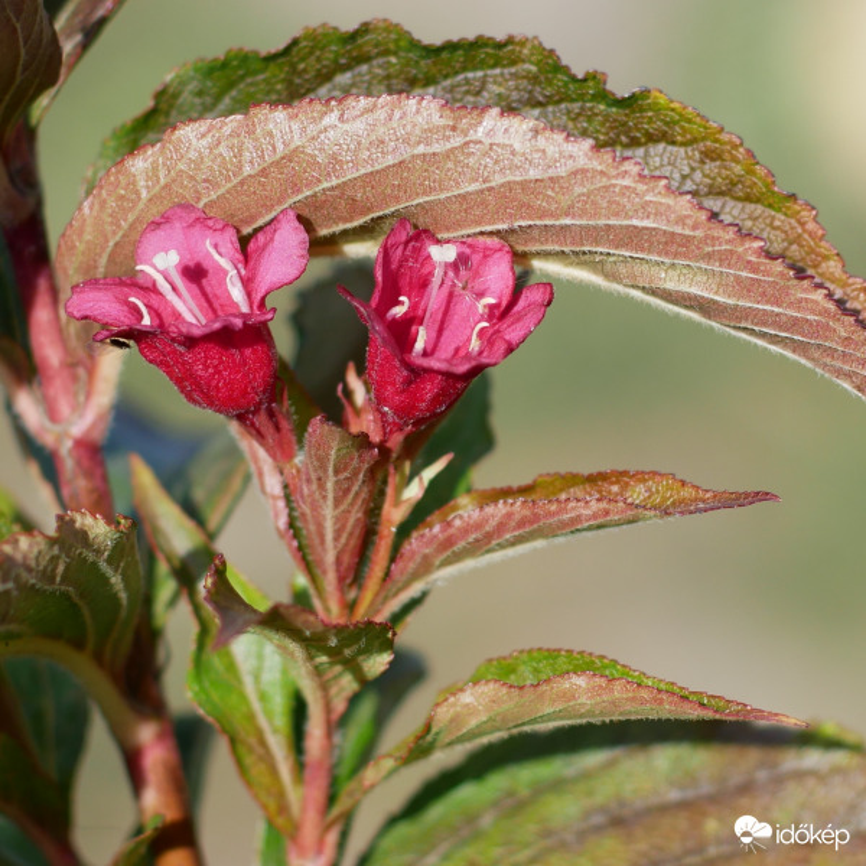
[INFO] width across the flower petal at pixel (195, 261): 1 centimeter
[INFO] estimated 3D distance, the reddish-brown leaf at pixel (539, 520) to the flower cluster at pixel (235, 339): 3 centimeters
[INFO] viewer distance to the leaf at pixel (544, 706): 18 centimeters
